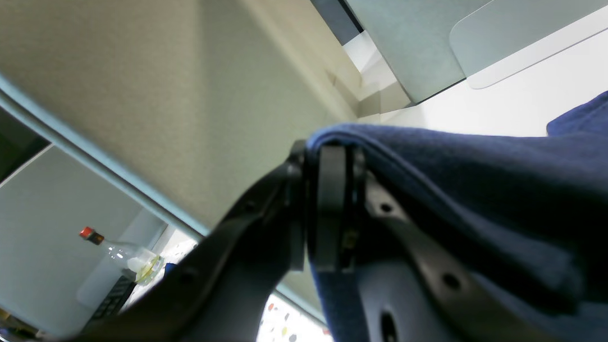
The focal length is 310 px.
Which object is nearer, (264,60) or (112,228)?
(264,60)

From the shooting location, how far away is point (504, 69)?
46.7cm

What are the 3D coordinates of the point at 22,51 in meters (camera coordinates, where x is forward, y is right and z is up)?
(0.223, -0.193, 0.082)

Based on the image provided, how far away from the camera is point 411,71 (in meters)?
0.541

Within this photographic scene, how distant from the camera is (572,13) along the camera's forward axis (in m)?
0.424

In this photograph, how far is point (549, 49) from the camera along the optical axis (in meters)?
0.426

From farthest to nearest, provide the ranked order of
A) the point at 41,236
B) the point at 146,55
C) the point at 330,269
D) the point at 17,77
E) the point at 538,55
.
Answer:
1. the point at 41,236
2. the point at 538,55
3. the point at 146,55
4. the point at 17,77
5. the point at 330,269

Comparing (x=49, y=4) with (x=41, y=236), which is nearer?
(x=49, y=4)

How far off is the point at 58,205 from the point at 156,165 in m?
0.955

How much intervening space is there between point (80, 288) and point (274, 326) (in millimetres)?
853

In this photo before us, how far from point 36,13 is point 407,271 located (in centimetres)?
31.5

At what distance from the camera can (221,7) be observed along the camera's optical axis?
0.436 meters

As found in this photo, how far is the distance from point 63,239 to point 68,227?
0.127 ft

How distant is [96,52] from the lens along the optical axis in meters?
0.265

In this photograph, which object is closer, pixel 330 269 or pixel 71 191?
pixel 330 269

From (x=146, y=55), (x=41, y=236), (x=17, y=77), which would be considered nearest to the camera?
(x=17, y=77)

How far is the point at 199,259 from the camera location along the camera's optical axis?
68mm

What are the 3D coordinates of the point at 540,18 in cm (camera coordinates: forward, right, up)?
(43.8, 35.8, 23.0)

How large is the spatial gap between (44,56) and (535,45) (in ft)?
1.975

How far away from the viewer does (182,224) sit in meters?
0.273

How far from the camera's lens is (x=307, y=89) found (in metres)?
0.562

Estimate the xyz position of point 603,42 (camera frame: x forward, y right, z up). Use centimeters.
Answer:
(36.6, 38.6, 16.6)

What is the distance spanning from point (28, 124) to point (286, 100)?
0.318 meters
